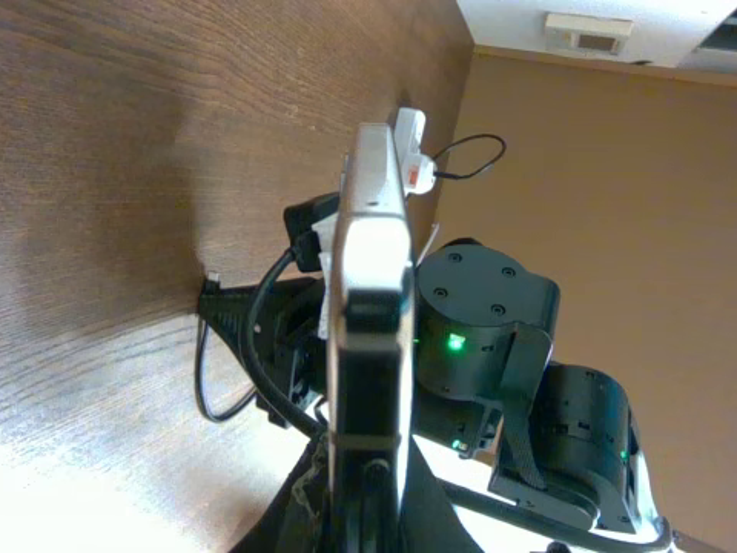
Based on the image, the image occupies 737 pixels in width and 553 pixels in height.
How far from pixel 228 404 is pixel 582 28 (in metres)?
0.724

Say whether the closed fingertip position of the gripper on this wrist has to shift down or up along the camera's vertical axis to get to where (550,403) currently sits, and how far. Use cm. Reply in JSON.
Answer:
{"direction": "down", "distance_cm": 3.6}

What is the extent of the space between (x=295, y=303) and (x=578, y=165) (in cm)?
81.2

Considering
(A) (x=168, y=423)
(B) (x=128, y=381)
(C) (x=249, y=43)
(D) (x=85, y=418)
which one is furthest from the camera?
(A) (x=168, y=423)

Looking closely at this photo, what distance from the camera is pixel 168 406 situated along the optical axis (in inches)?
13.91

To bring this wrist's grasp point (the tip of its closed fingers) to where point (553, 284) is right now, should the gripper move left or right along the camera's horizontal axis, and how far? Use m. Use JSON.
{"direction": "right", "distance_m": 0.089}

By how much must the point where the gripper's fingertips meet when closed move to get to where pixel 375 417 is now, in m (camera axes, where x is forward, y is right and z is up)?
(-0.033, 0.001, 0.016)

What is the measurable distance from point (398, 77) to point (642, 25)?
1.292 feet

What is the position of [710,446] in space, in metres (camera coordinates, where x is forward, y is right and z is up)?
(0.913, 0.636, -0.316)

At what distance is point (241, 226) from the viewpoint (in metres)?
0.381

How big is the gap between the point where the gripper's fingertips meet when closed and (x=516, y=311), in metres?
0.149

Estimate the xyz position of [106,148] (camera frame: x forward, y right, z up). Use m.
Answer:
(0.249, -0.131, 0.064)

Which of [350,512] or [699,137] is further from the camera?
[699,137]

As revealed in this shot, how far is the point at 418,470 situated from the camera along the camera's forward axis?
0.074m

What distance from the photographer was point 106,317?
278mm

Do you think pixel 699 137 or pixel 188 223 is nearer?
pixel 188 223

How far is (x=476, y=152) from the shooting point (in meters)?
1.010

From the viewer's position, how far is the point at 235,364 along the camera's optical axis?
1.410 ft

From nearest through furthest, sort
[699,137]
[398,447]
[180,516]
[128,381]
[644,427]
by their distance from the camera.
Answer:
[398,447]
[128,381]
[180,516]
[699,137]
[644,427]

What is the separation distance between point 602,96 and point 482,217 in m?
0.312

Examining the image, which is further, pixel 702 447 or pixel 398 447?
pixel 702 447

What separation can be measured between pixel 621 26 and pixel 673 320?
52.4 cm

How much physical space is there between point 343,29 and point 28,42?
0.994 ft

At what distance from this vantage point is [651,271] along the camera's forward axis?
3.012 ft

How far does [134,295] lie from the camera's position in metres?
0.294

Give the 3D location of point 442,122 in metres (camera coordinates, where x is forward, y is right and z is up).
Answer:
(0.902, 0.135, 0.279)

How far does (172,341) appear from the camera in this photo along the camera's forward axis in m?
0.340
